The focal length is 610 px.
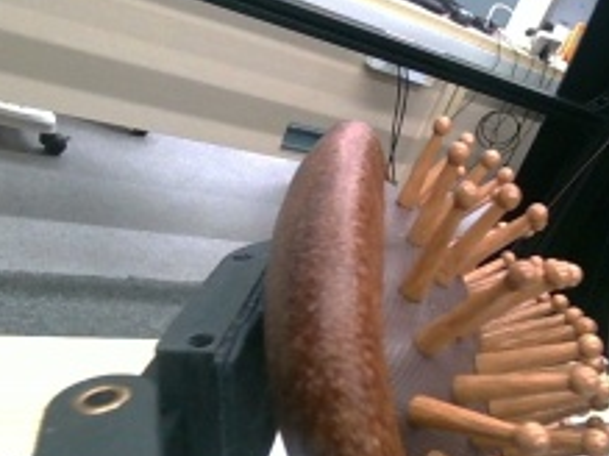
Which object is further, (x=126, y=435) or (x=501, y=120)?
(x=501, y=120)

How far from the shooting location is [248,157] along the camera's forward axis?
2.165 metres

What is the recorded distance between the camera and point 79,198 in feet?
5.248

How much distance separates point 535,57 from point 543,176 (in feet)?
1.195

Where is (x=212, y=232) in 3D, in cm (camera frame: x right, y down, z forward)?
(-23.9, 1.2, 167.7)

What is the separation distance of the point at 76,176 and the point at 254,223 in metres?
0.478

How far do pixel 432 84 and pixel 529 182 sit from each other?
0.325 metres

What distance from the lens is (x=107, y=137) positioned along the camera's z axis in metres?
1.941

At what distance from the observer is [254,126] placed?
137.4 cm

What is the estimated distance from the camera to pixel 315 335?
54 millimetres

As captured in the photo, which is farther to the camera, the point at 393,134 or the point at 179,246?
the point at 179,246

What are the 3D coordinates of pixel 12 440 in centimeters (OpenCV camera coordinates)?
(-12.3, 9.1, 27.3)

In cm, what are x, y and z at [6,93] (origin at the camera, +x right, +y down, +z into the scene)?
(-54.2, -24.8, 121.1)

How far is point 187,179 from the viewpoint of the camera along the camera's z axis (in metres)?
1.885

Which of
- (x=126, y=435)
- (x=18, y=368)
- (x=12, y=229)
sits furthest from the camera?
(x=12, y=229)

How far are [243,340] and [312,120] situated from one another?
1349 mm

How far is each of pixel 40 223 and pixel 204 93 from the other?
501 mm

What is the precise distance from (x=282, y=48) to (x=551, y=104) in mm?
561

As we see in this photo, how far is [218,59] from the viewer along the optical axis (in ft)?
4.144

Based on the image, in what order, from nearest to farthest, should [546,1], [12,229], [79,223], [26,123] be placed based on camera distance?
[12,229] < [79,223] < [26,123] < [546,1]

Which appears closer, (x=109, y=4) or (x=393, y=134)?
(x=109, y=4)

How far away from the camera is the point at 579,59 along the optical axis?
1.171m

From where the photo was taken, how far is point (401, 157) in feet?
4.921
